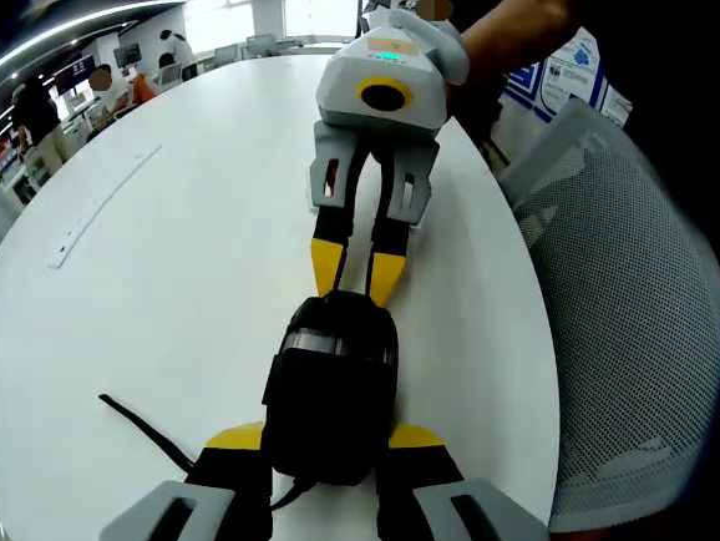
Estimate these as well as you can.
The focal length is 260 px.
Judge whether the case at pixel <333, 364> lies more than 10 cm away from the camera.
No
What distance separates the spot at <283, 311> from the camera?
18.4 cm
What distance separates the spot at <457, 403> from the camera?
15.6 cm
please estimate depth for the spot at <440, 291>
21.0 cm
